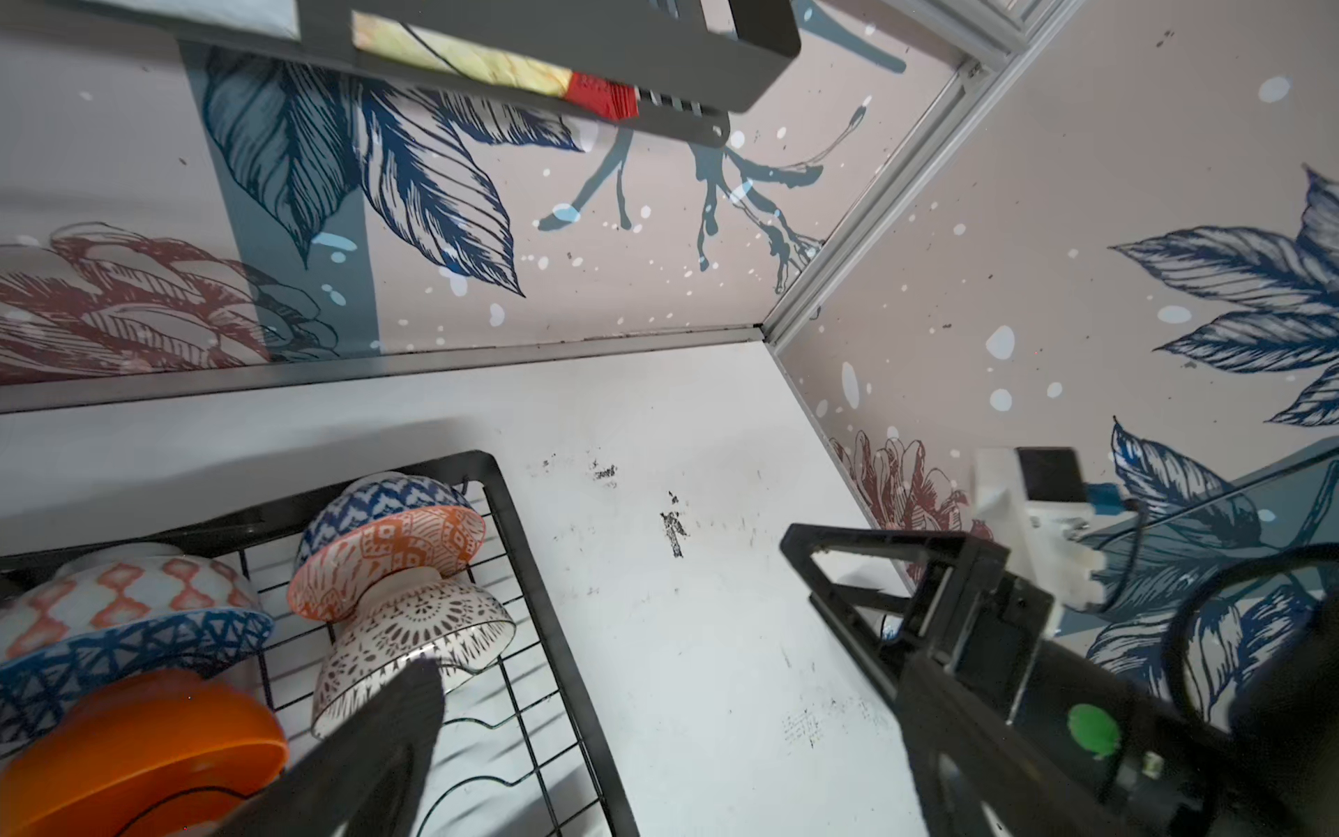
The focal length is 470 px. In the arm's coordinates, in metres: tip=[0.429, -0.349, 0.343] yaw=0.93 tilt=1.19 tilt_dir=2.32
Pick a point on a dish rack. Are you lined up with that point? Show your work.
Dish rack: at (533, 579)
Spot straight below the gripper: (465, 779)
Offset right in the picture: about 0.013 m
Offset up in the picture: about 0.110 m
Picture right, in the arm's axes = (cos(yaw), sin(yaw)) = (cos(0.93), sin(0.93)) = (0.598, 0.802)
Picture up, in the arm's axes = (-sin(yaw), cos(yaw)) = (-0.802, 0.598)
Move = offset right * picture right + offset up * picture up = 0.013 * (0.598, 0.802) + 0.110 * (-0.802, 0.598) = (-0.080, 0.076) m
New position = tip + move = (0.429, -0.349) + (-0.080, 0.076) = (0.349, -0.273) m
Length of the move = sqrt((-0.080)^2 + 0.076^2) = 0.110 m
Lined up (within 0.02 m)? 0.110 >= 0.02, so no
